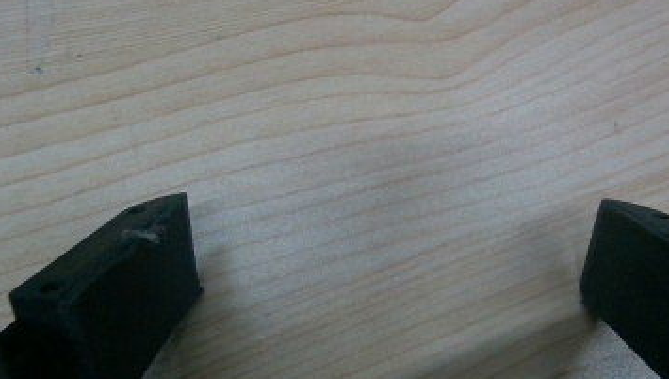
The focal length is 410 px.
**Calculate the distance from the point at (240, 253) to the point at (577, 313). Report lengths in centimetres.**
8.0 cm

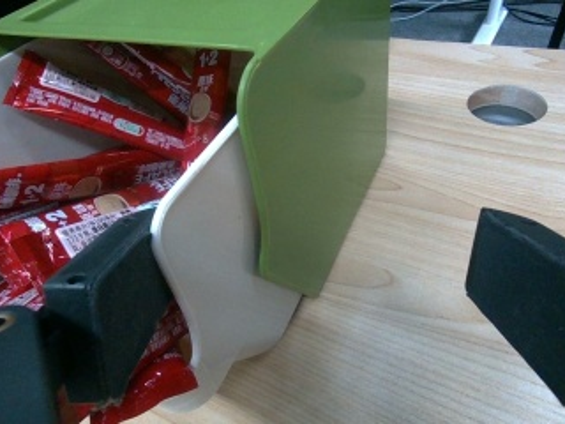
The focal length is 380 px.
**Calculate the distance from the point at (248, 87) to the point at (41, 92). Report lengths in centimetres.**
10.7 cm

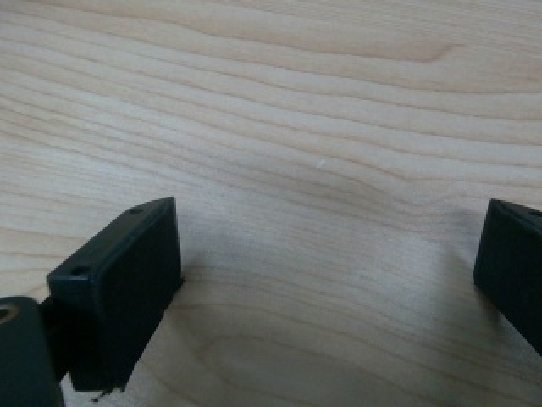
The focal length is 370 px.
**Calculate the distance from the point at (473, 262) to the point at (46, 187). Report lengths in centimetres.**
13.0 cm

